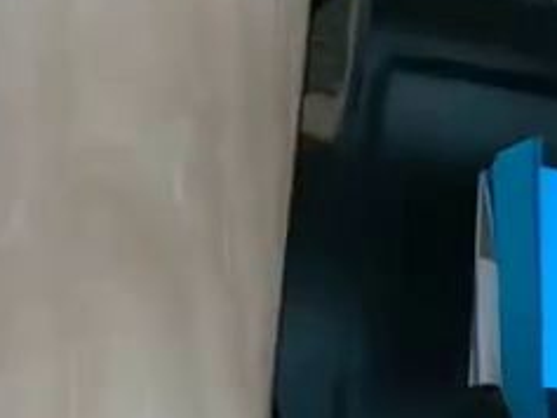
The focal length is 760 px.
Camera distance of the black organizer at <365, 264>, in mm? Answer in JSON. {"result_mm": 157}
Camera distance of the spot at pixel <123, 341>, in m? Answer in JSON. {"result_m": 0.157}
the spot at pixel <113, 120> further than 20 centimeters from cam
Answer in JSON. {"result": false}
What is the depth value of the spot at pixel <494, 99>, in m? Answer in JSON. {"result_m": 0.153}
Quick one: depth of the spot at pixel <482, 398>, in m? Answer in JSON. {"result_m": 0.097}
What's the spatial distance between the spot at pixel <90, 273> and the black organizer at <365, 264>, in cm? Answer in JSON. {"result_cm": 5.3}
